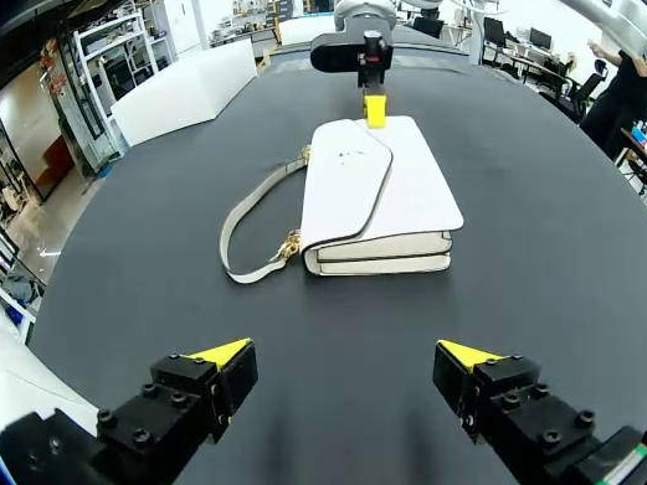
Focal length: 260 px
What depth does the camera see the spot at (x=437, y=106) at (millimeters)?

470 mm.

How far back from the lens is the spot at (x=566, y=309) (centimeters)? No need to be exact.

18 cm.

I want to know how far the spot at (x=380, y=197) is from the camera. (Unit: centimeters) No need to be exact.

23 cm.

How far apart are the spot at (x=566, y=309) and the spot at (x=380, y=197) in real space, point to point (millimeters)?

237 mm.

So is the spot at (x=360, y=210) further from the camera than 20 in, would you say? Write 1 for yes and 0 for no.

0

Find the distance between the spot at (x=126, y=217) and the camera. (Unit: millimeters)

363 mm.

